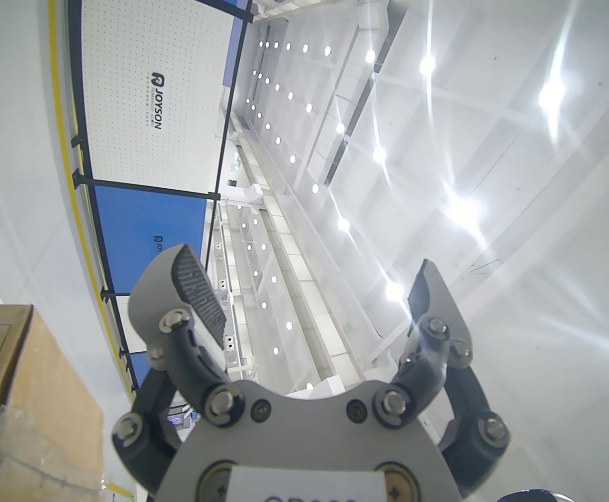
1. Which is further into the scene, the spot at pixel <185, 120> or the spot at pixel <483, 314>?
spot at pixel <483, 314>
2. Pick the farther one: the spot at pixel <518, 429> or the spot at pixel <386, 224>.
spot at pixel <386, 224>
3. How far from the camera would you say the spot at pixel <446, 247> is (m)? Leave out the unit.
4.74
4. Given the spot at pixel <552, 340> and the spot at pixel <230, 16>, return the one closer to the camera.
spot at pixel <230, 16>
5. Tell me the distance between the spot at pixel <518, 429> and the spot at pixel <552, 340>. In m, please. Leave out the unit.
1.72
